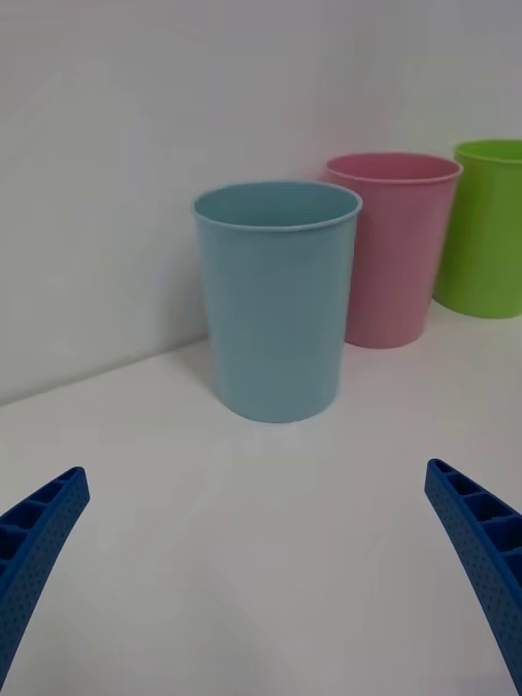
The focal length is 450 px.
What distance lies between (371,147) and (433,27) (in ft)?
0.53

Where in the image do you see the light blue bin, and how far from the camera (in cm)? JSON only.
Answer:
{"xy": [275, 304], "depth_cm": 40.9}

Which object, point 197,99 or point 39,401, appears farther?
point 39,401

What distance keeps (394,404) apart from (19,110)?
48.4cm

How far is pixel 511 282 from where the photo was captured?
2.054ft

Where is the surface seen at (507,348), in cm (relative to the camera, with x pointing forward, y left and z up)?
(59.6, -32.9, -0.1)

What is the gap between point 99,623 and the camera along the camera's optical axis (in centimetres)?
32.5

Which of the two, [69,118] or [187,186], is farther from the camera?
[187,186]

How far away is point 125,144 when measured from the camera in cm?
47.2

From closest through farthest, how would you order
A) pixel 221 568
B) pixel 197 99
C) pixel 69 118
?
pixel 221 568 < pixel 69 118 < pixel 197 99

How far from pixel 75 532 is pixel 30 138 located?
1.217ft

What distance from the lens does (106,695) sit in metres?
0.29

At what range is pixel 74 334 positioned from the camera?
1.779 feet

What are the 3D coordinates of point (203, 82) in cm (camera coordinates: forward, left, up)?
(48.0, 6.1, 28.5)

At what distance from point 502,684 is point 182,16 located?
0.61 metres

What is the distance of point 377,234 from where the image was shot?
52.0cm

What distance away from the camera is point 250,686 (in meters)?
0.29

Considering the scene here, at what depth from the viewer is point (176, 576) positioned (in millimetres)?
353
